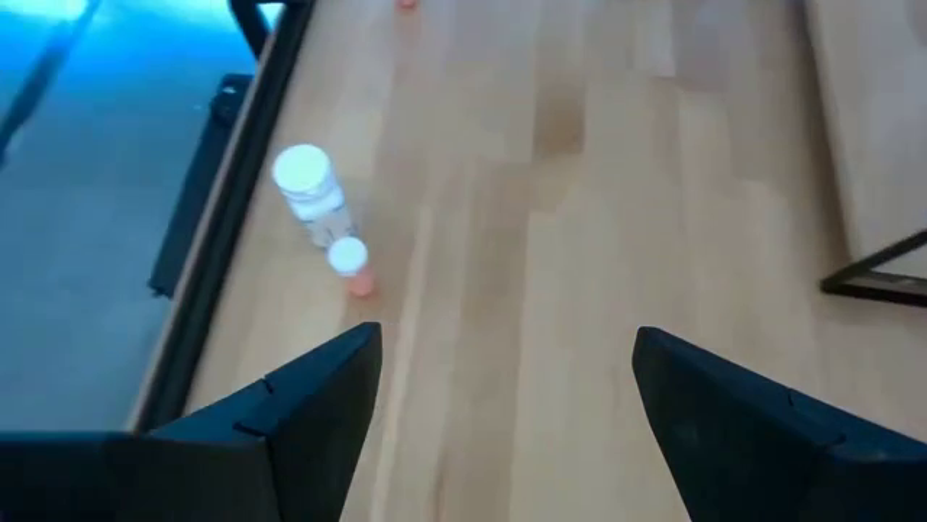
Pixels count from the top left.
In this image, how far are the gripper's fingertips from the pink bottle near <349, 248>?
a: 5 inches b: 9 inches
b
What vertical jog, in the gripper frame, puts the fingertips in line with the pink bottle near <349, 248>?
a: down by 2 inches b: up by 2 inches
a
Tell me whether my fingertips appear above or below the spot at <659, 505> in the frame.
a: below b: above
b
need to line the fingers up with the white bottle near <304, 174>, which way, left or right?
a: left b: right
a
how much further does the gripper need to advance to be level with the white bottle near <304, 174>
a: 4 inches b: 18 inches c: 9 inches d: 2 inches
c
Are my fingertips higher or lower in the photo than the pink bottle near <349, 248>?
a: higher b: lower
b
